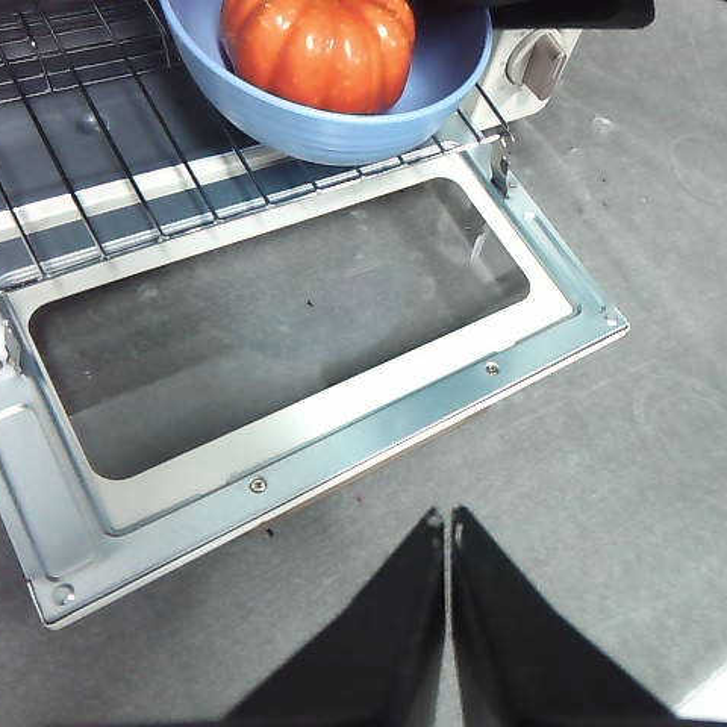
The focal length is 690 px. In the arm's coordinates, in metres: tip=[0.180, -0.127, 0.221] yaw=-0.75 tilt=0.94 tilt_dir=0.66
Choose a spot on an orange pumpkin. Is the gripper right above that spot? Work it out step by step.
Orange pumpkin: pixel (320, 50)
Where the gripper would land: (351, 685)
Error right in the picture ≈ -0.041 m
Error up in the picture ≈ 0.210 m
Picture right, in the arm's axes = (cos(yaw), sin(yaw)) = (cos(-0.75), sin(-0.75)) = (0.732, -0.682)
Picture up, in the arm's axes = (-sin(yaw), cos(yaw)) = (0.682, 0.732)
Move = error right * picture right + error up * picture up = -0.041 * (0.732, -0.682) + 0.210 * (0.682, 0.732) = (0.113, 0.182) m
Goal = tip + move = (0.180, -0.127) + (0.113, 0.182) = (0.293, 0.055) m
Length of the move = sqrt(0.113^2 + 0.182^2) = 0.214 m
Lined up (within 0.02 m)? 0.214 >= 0.02, so no
